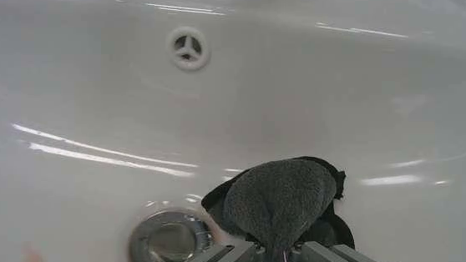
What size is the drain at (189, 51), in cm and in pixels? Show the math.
True span ≈ 2.8 cm
Edges: (181, 27), (195, 69)
Span in pixels = √((195 − 181)² + (69 − 27)²) = 44 px
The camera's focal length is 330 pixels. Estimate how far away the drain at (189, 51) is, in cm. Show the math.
Depth = focal length × true span / span in pixels = 330 × 2.8 / 44 = 21.0 cm
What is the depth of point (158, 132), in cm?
25.9
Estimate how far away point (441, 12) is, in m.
0.216
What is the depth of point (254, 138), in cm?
25.7
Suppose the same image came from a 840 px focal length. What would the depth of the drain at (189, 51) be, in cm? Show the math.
Depth = focal length × true span / span in pixels = 840 × 2.8 / 44 = 53.5 cm
